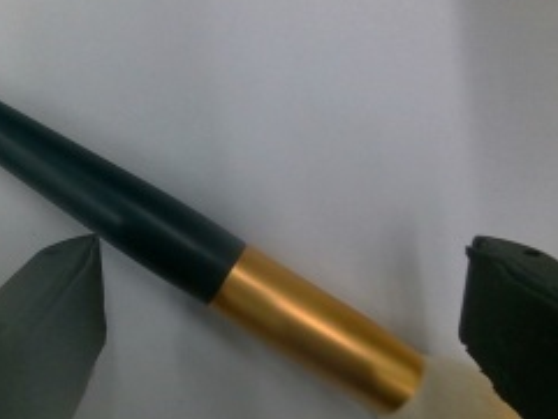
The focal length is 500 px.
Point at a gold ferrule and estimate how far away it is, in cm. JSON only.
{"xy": [283, 309], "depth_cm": 10.8}
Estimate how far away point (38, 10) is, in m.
0.117
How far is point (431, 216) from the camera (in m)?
0.123
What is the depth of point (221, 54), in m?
0.119
